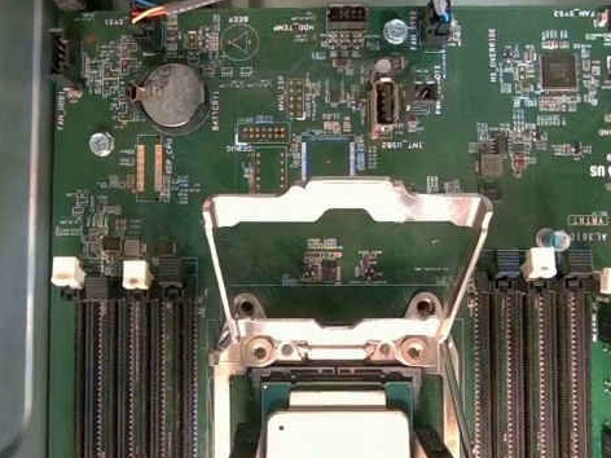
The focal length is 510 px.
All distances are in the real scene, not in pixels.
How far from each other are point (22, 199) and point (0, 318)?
3.5 centimetres

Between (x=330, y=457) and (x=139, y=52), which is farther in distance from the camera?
(x=139, y=52)

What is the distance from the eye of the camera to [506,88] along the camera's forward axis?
162 millimetres

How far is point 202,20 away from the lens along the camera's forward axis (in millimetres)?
164

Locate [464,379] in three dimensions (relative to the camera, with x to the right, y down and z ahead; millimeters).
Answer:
(49, 46, 158)

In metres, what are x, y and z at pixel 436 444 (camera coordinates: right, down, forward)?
(0.035, 0.058, 0.137)

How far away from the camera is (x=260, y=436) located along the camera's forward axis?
143mm

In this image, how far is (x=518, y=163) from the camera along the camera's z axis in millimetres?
161

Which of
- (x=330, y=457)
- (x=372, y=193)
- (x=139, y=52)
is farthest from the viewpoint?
(x=139, y=52)

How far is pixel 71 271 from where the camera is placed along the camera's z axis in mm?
144

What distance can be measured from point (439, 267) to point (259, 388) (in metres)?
0.067

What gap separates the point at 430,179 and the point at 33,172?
0.124 m

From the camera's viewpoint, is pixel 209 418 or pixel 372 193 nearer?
pixel 372 193

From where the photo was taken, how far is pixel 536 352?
156mm

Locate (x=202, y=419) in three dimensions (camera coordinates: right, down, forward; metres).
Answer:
(-0.032, 0.059, 0.159)

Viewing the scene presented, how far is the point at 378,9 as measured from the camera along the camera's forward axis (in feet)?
0.535

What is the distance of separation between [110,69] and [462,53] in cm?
11.4

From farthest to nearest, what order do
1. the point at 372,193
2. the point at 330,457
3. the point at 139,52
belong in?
the point at 139,52 → the point at 330,457 → the point at 372,193

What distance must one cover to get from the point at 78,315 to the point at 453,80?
5.48 inches

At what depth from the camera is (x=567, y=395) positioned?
6.11 inches

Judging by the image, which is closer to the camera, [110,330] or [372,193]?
[372,193]

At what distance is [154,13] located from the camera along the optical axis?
0.476 ft

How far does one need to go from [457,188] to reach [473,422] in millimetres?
72
